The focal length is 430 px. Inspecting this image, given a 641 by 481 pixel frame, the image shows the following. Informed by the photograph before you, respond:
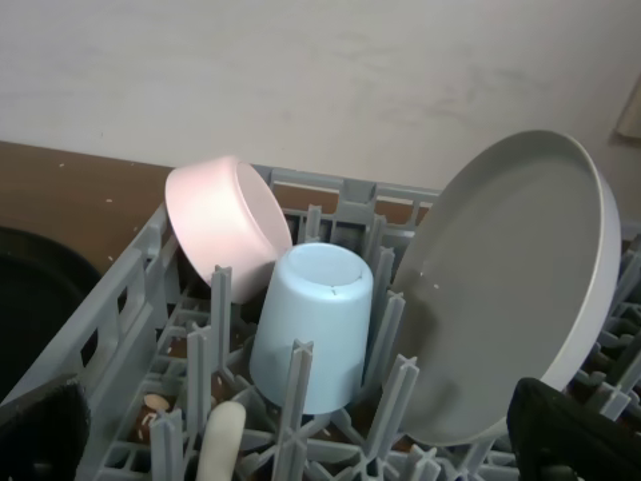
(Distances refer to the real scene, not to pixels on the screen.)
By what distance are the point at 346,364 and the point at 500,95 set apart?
1.459 ft

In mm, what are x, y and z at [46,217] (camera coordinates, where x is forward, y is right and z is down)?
(450, -298, -25)

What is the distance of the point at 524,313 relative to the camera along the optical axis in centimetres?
22.1

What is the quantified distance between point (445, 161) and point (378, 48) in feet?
0.57

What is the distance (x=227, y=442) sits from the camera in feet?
0.75

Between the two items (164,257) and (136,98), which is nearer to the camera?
(164,257)

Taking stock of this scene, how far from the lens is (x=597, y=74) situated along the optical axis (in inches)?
21.12

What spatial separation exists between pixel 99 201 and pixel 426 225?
38.5 centimetres

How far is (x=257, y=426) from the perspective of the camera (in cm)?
26.0

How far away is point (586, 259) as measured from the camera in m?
0.18

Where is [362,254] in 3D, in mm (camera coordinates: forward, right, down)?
(423, 40, 14)

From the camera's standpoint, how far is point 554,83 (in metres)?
0.54

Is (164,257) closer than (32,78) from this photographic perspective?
Yes

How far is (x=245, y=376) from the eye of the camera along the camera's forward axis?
0.30 metres

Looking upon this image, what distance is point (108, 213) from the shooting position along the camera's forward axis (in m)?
0.48

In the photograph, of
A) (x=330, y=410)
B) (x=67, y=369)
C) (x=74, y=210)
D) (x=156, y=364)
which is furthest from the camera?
(x=74, y=210)

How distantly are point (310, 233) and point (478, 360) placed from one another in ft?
0.69

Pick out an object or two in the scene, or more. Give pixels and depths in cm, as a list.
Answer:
- fork handle (225, 437): 23.0 cm
- upright plate (510, 321): 22.8 cm
- bowl (225, 214): 28.1 cm
- upside-down cup (315, 326): 23.4 cm
